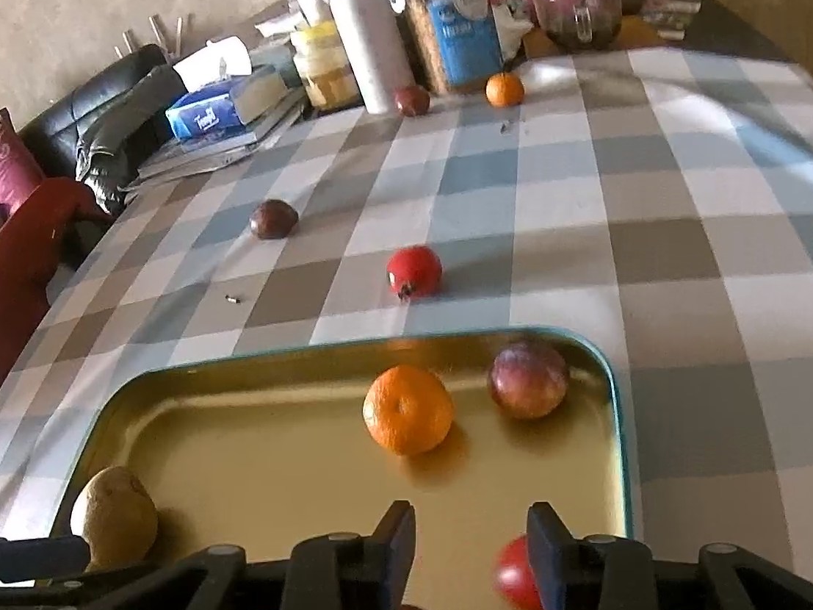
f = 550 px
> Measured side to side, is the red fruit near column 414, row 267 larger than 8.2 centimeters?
nope
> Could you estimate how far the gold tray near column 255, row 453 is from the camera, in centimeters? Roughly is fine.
28 centimeters
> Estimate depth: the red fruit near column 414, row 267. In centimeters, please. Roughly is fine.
32 centimeters
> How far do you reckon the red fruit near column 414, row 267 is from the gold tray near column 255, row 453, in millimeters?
142 millimeters
